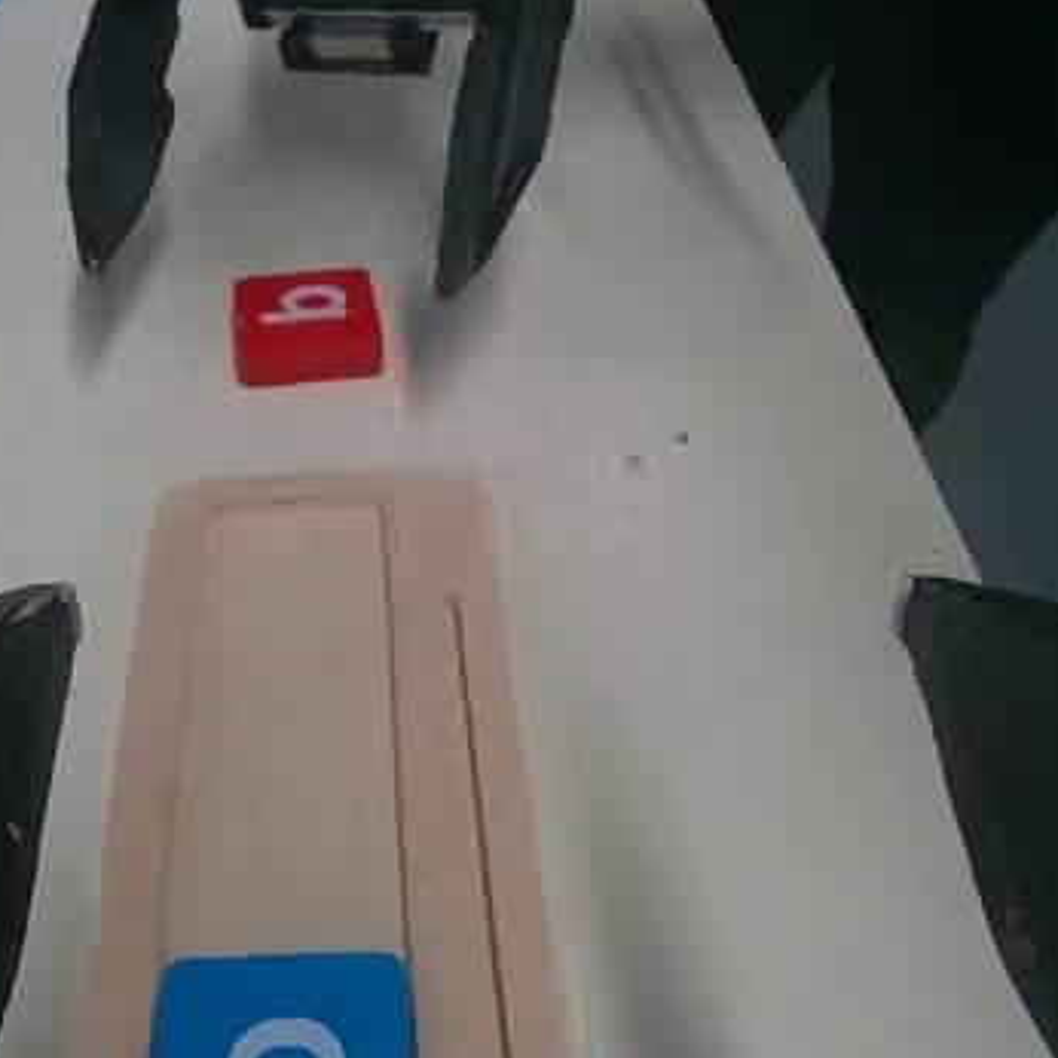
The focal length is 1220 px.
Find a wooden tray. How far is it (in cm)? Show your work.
Position in the image: (322, 781)
Opposite edges: (105, 857), (536, 857)
Size in the image = 536 - 105 = 431 px
Real size: about 6.0 cm
Distance = focal length * real size / size in the image = 1220 * 6.0 / 431 = 17.0 cm
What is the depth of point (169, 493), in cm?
23.0
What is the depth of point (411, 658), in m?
0.193
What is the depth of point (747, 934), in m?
0.164
